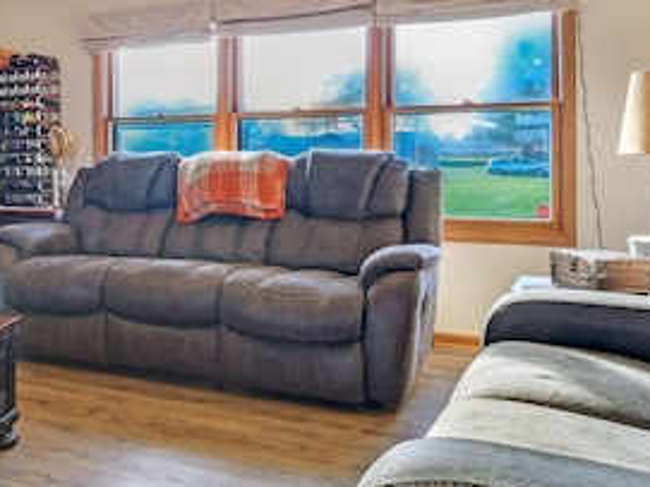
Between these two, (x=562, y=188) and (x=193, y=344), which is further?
(x=562, y=188)

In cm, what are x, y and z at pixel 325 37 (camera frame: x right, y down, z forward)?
(-1, -132, 441)

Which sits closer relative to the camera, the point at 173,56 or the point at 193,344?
the point at 193,344

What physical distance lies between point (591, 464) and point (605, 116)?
319cm

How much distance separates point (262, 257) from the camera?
147 inches

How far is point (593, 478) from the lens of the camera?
1.05 metres

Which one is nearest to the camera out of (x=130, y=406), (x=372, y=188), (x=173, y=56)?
(x=130, y=406)

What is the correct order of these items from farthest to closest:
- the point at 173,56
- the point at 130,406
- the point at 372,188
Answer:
the point at 173,56 → the point at 372,188 → the point at 130,406

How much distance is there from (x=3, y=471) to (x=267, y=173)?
2047 mm

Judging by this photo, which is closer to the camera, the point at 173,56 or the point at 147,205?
the point at 147,205

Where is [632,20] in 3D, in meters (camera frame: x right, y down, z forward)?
(1.52, -1.16, 3.83)

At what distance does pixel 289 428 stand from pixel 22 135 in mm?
3231

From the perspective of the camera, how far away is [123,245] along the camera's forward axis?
388cm

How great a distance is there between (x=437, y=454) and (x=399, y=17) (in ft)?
11.2

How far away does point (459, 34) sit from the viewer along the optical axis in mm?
4173

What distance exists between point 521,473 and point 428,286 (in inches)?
89.4

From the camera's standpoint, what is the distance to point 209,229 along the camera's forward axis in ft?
12.6

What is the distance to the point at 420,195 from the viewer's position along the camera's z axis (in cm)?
365

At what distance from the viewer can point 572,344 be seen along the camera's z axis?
228cm

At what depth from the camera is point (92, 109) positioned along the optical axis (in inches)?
191

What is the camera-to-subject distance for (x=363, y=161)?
376cm

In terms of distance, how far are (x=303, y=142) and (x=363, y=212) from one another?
1.06m

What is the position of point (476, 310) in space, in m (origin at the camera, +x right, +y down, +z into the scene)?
(0.80, 0.35, 4.25)
